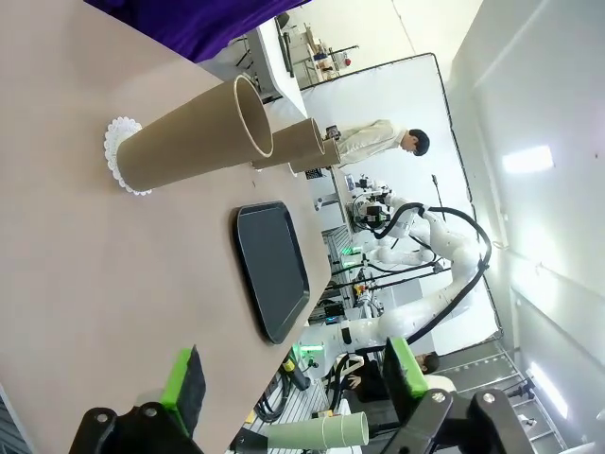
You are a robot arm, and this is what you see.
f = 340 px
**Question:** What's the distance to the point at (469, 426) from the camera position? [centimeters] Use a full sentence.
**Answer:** The point at (469, 426) is at a depth of 8.9 centimeters.

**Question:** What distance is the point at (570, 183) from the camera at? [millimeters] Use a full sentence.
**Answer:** The camera sees the point at (570, 183) at a depth of 2201 millimeters.

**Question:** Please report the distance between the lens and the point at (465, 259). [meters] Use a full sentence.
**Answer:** The point at (465, 259) has a depth from the camera of 1.038 meters.

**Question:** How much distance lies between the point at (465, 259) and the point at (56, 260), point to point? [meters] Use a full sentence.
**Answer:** Going straight from the point at (465, 259) to the point at (56, 260) covers 1.105 meters.

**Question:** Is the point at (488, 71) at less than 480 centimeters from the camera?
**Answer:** yes

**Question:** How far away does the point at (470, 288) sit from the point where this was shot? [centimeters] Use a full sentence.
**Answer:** Looking through the camera, the point at (470, 288) is about 99.7 centimeters away.

